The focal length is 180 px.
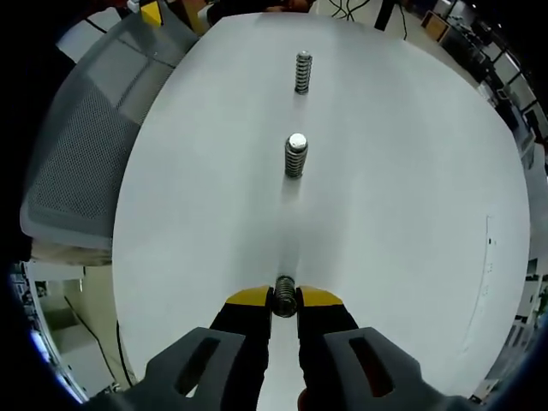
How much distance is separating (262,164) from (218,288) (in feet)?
0.408

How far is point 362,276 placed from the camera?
150 millimetres

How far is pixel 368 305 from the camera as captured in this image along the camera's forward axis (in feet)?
0.476

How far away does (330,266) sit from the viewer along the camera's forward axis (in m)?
0.153

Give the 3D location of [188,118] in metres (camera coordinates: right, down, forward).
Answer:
(-0.112, -0.111, 0.182)

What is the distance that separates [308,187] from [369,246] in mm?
81

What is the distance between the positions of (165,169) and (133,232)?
87 mm

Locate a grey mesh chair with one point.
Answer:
[95, 128]

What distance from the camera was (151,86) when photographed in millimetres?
224

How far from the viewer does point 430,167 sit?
0.165m

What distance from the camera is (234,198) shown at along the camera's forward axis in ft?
0.540

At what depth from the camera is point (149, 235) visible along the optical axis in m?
0.161

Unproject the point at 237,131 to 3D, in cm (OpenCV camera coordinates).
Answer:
(-4.5, -8.2, 17.6)

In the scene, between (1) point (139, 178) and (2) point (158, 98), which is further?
(2) point (158, 98)

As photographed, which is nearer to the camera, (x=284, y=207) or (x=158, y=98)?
(x=284, y=207)

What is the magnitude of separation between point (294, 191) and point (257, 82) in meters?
0.151

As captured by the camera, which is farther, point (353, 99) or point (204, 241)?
point (353, 99)

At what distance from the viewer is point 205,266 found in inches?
6.11
